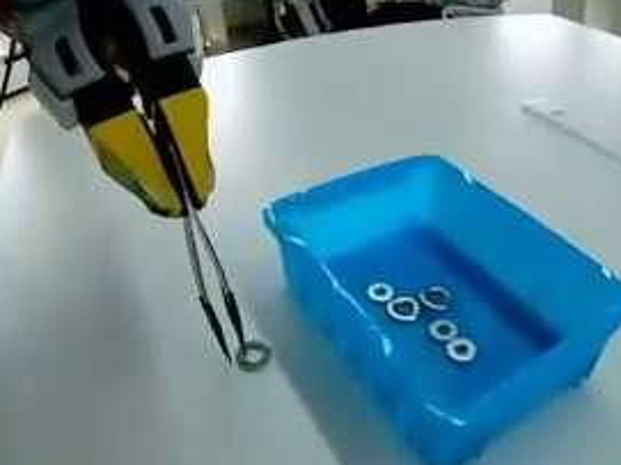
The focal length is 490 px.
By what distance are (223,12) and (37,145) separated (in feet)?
8.377

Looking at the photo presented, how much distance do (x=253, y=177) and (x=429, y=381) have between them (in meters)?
0.243

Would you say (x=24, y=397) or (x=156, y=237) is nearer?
(x=24, y=397)

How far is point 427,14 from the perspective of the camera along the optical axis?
2.121 meters

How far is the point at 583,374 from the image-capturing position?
0.206 meters

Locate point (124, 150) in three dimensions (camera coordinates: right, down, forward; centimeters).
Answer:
(-7.1, -3.2, 17.4)

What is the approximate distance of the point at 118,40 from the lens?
205 millimetres

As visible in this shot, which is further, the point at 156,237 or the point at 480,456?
the point at 156,237

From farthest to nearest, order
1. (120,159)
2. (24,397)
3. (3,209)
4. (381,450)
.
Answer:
(3,209) > (24,397) > (381,450) > (120,159)

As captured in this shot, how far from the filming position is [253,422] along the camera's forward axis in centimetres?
21.4

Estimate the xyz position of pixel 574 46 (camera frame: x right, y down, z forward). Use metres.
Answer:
(0.480, -0.353, 0.755)

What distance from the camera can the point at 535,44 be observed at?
754 millimetres

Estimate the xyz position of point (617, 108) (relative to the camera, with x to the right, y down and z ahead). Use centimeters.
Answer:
(37.8, -16.2, 50.3)

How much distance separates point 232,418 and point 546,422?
0.493ft

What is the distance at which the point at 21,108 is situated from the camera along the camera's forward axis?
10.676ft

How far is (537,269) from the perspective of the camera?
0.786 ft

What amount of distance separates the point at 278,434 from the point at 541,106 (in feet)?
1.546

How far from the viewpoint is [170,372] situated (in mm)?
242

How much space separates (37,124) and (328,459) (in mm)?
655

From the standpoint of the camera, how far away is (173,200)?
177 mm

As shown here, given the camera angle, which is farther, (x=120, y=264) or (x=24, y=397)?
(x=120, y=264)

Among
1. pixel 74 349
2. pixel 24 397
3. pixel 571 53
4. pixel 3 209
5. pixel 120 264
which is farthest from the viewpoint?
pixel 571 53

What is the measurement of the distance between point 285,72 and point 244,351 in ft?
1.631
